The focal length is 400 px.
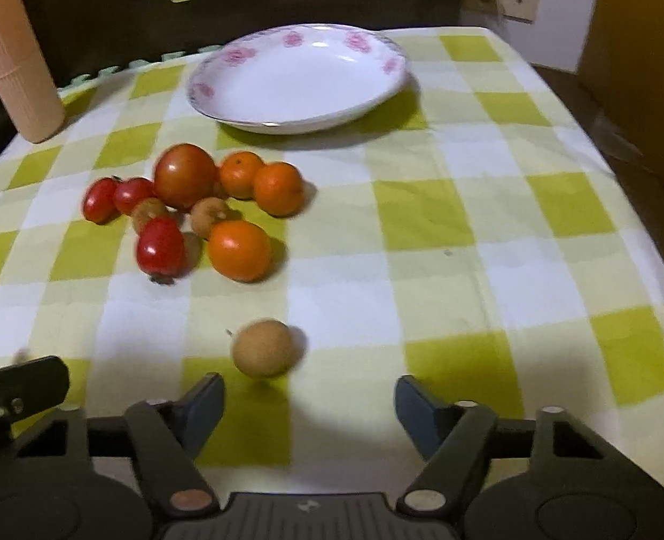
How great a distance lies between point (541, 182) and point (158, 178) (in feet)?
0.854

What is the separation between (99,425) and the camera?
0.076 m

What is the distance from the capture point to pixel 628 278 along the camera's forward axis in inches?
8.04

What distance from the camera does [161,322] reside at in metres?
0.206

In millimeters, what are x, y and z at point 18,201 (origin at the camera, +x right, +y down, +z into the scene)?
(-278, -66, 272)

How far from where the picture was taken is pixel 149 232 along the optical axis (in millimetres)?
211

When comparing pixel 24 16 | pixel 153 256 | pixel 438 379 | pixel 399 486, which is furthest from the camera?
pixel 24 16

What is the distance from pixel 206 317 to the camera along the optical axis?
0.207 meters

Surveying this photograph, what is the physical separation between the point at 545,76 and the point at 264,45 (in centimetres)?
76.8

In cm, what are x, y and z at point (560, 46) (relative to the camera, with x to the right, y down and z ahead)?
(54.8, -53.5, 72.3)

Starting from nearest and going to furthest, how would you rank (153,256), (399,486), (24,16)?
(399,486), (153,256), (24,16)

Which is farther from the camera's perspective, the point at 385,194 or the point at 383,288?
the point at 385,194

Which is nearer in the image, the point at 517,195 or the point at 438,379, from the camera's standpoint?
the point at 438,379

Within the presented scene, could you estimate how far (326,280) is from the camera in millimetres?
218

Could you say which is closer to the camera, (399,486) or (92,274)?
(399,486)

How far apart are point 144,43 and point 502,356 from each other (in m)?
0.490

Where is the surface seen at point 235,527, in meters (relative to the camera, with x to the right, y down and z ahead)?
(-0.014, 0.037, 0.048)

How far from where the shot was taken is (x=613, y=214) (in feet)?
0.766

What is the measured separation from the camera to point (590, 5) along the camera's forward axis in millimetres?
621

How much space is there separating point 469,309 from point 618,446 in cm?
11.4

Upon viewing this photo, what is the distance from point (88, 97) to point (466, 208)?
416 millimetres

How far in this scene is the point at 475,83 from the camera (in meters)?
0.328

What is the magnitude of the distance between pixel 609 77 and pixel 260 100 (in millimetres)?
797
